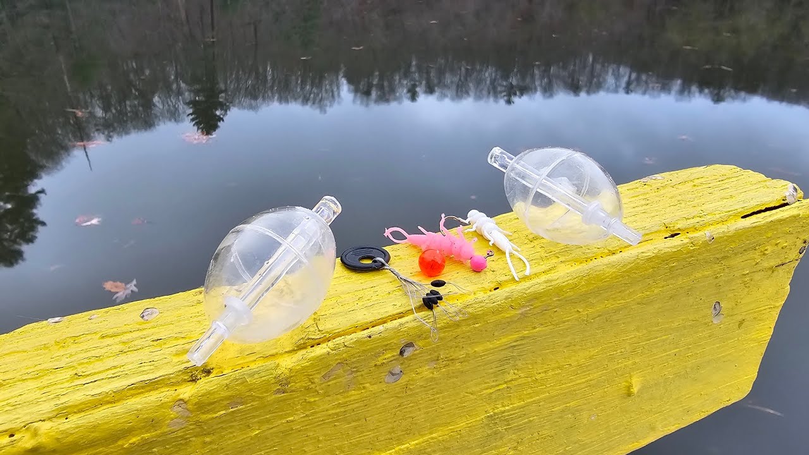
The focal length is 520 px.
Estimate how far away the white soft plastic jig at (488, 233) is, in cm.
21.2
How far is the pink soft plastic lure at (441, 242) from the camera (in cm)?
19.9
